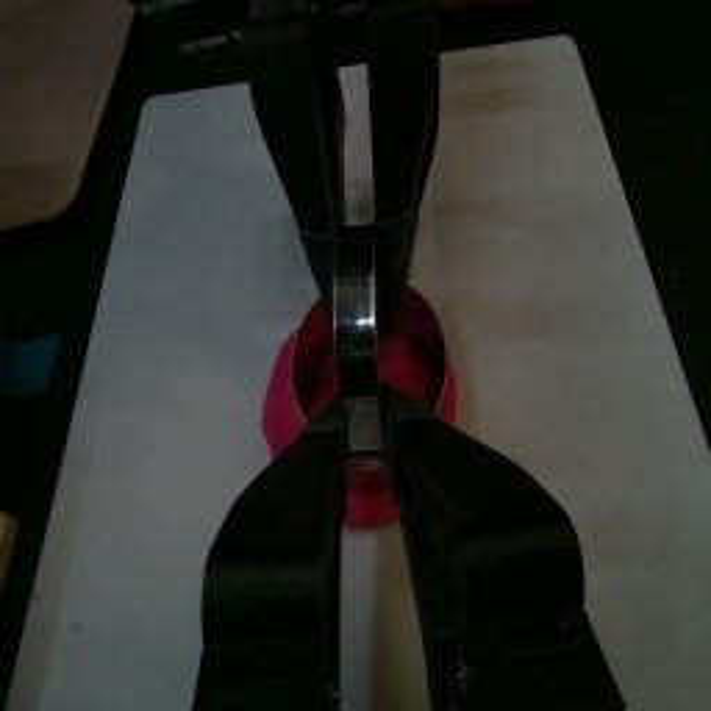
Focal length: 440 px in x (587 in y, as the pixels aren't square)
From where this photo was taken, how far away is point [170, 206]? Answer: 20.2 cm
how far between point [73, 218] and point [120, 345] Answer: 6.3 cm
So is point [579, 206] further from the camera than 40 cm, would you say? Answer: no
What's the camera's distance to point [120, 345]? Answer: 18.1 cm
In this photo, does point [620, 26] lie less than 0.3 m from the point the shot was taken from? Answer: yes
